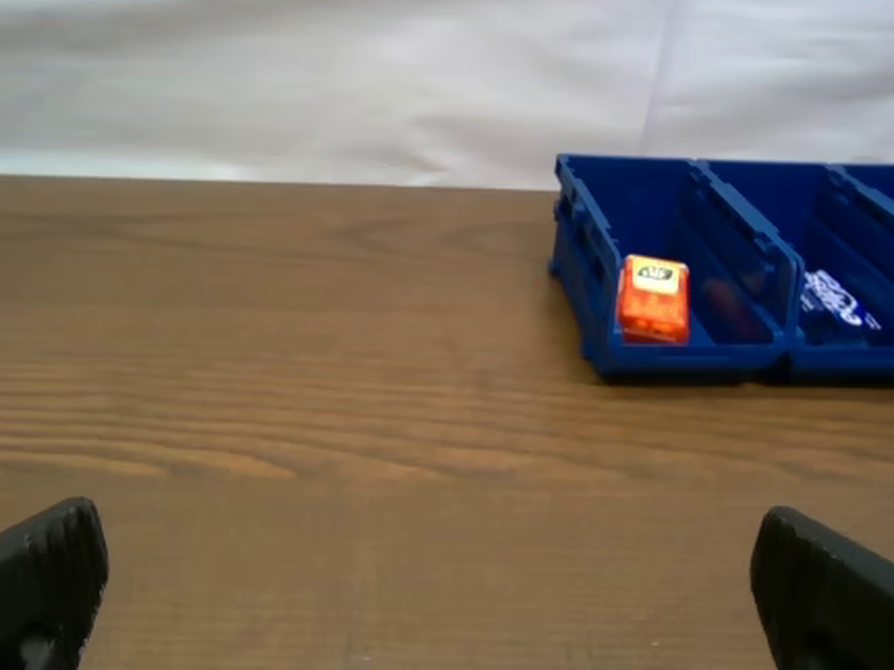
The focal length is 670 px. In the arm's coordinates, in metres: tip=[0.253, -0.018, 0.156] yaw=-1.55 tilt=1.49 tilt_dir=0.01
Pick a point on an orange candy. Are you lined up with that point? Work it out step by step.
Orange candy: pixel (652, 283)
Where the gripper would land if it went straight down: below the image
Error right in the image ≈ 0.128 m
Error up in the image ≈ 0.286 m
Image right, in the arm's axes = (cos(yaw), sin(yaw)) = (cos(-1.55), sin(-1.55)) = (0.021, -1.000)
Image up, in the arm's axes = (-sin(yaw), cos(yaw)) = (1.000, 0.021)
Move = error right × image right + error up × image up = 0.128 × (0.021, -1.000) + 0.286 × (1.000, 0.021) = (0.289, -0.122) m
Goal = tip + move = (0.253, -0.018) + (0.289, -0.122) = (0.542, -0.140) m
Length of the move = √(0.289² + (-0.122)²) = 0.314 m
Lined up (within 0.02 m)? 0.314 ≥ 0.02, so no
